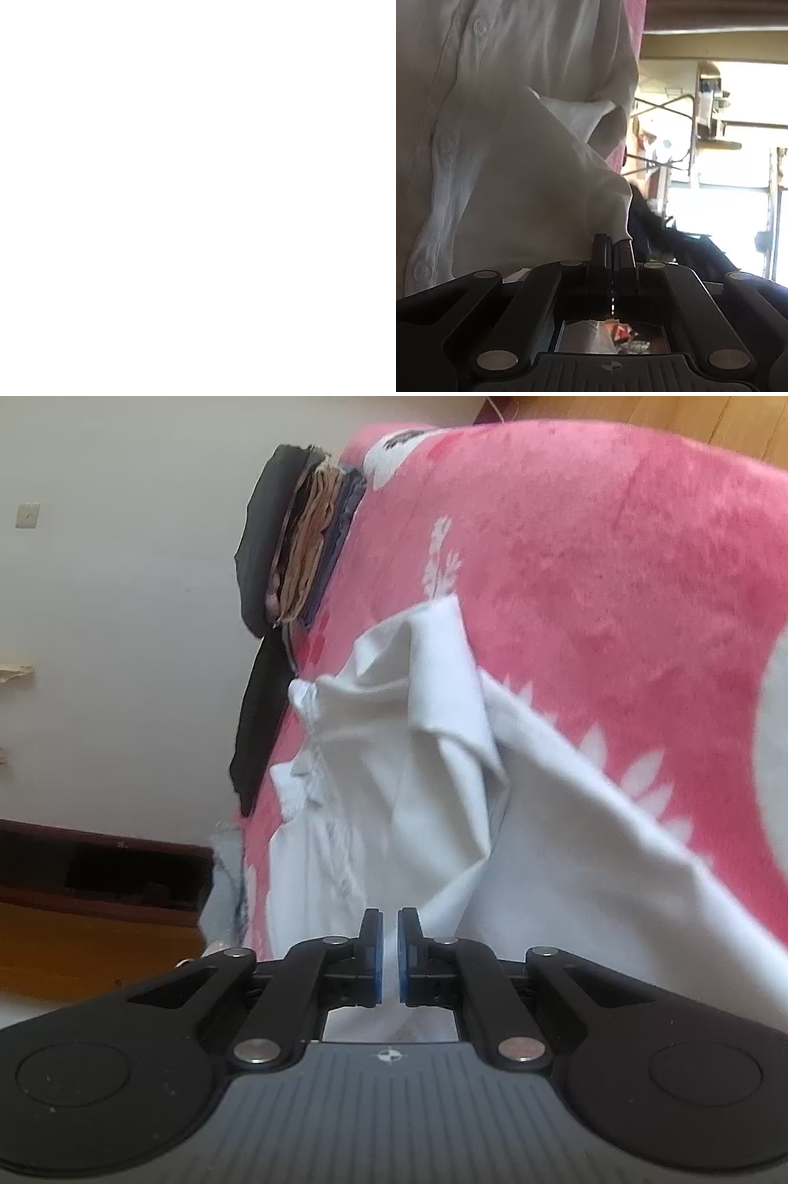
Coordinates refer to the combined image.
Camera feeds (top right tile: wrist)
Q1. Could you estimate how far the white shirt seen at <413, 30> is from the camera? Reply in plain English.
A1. The distance between the lens and the white shirt seen at <413, 30> is 5.6 inches.

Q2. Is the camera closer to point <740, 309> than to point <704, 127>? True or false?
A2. true

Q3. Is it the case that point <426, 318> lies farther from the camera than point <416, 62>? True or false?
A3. false

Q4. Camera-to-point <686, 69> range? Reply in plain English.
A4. Looking through the camera, point <686, 69> is about 71.5 inches away.

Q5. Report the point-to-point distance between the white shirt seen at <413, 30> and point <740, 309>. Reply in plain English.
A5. From the white shirt seen at <413, 30> to point <740, 309> it is 6.2 inches.

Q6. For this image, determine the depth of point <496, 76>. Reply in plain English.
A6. The camera's distance to point <496, 76> comes out to 8.1 inches.

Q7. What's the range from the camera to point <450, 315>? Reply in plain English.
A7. The depth of point <450, 315> is 3.0 inches.

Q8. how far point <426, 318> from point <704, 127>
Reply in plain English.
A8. The actual distance between point <426, 318> and point <704, 127> is close to 74.7 inches.

